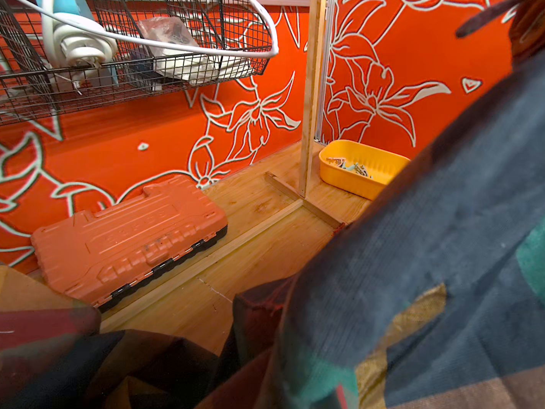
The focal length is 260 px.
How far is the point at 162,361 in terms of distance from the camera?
0.30 m

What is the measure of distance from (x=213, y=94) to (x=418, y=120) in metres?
0.57

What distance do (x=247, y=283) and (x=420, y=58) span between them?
67.4 centimetres

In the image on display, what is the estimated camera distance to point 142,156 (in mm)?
568

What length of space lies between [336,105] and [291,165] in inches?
11.59

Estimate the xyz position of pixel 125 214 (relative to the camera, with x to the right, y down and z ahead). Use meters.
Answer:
(-0.270, 0.015, 0.519)

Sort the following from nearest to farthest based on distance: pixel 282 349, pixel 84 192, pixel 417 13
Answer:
1. pixel 282 349
2. pixel 84 192
3. pixel 417 13

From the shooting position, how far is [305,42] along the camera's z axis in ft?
2.48

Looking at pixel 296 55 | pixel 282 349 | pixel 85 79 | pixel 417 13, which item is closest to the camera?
pixel 282 349

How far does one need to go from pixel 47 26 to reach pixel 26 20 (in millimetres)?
179

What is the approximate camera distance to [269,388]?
6.7 centimetres

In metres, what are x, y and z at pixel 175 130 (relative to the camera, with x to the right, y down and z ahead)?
(-0.210, -0.157, 0.594)

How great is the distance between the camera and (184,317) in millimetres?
424

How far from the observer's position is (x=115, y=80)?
37.6 centimetres

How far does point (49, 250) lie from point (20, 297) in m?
0.28

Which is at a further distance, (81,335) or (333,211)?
(333,211)

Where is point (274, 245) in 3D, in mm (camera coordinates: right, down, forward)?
(7, 77, 531)

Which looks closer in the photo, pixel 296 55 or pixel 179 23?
pixel 179 23

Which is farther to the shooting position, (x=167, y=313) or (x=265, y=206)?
(x=265, y=206)

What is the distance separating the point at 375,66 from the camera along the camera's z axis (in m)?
0.72

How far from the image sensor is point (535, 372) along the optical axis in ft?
0.36

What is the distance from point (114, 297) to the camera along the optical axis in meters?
0.43

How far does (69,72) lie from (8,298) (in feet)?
0.75
